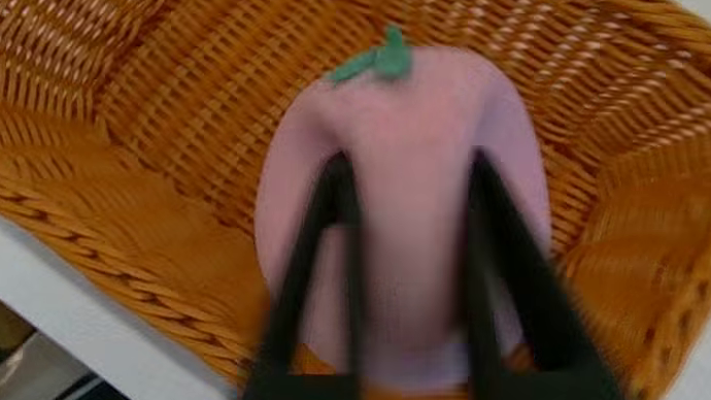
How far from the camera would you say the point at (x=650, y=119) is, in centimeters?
26.2 centimeters.
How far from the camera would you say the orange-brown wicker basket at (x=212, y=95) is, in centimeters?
30.9 centimeters.
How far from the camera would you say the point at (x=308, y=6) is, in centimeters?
32.0 centimeters.
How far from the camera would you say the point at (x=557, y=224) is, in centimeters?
29.1 centimeters.
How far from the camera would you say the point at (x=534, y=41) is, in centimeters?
27.0 centimeters.
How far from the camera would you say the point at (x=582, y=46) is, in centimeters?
25.9 centimeters.
